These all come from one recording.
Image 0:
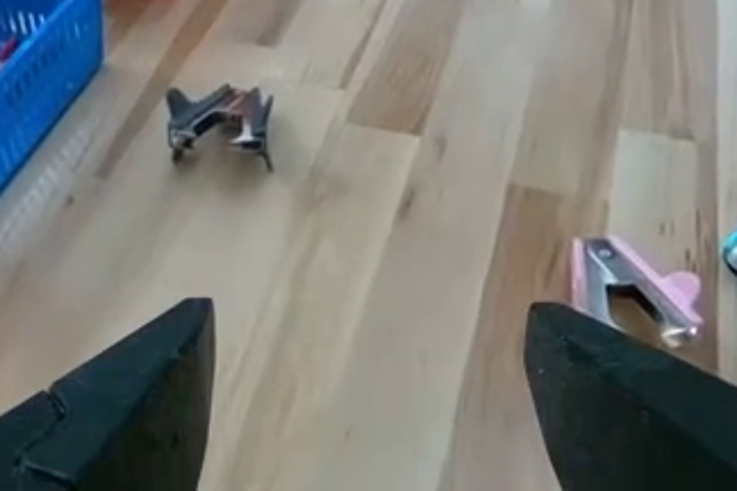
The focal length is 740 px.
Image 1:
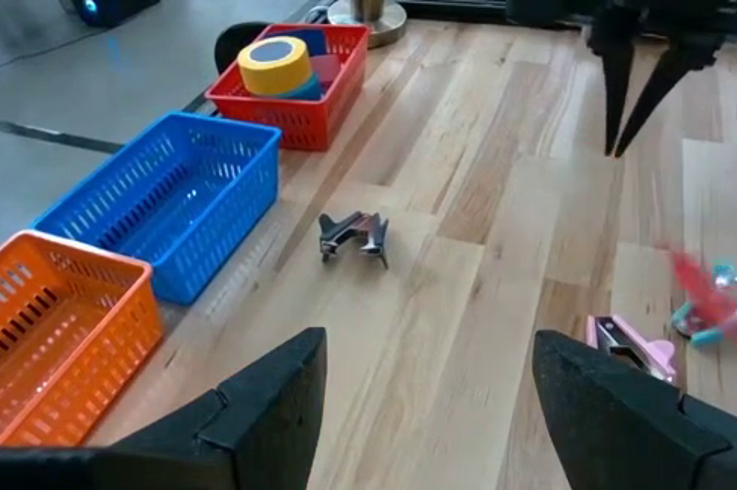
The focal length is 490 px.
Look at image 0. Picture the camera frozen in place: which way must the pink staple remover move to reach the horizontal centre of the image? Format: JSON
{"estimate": "left"}
